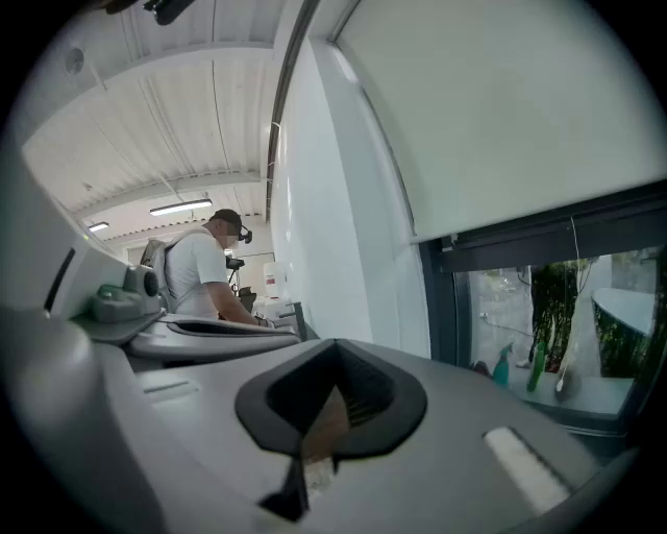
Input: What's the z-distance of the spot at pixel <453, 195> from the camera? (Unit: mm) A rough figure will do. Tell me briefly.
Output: Estimated at 292 mm.
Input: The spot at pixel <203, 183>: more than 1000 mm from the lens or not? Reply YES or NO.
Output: YES.
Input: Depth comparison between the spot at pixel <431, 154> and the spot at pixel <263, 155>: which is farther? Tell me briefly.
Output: The spot at pixel <263, 155> is the more distant one.
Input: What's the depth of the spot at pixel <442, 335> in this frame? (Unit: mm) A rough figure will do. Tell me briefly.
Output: About 421 mm from the camera.
